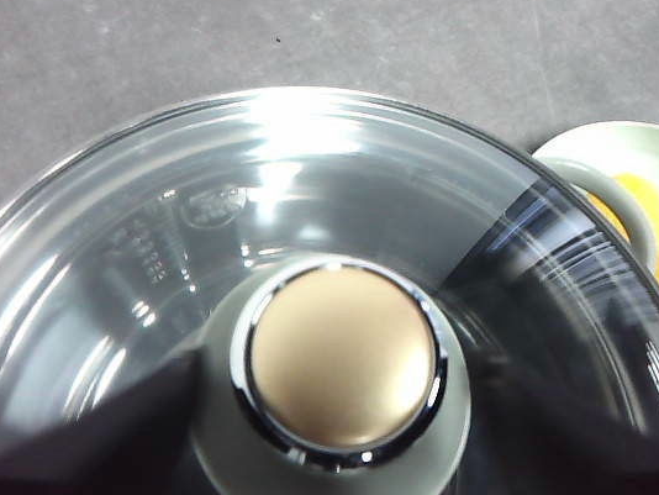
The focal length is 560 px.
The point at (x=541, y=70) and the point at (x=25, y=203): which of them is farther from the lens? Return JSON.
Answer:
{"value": "point at (x=541, y=70)"}
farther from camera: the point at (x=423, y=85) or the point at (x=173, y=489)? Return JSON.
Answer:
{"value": "point at (x=423, y=85)"}
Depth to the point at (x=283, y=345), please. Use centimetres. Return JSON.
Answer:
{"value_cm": 11.6}
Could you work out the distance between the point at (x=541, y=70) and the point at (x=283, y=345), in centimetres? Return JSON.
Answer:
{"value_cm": 39.2}
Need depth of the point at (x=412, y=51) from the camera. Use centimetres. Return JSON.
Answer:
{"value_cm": 43.0}
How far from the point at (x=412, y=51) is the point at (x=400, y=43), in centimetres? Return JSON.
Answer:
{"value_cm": 1.1}
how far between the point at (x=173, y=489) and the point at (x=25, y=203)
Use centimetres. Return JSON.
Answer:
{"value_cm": 11.9}
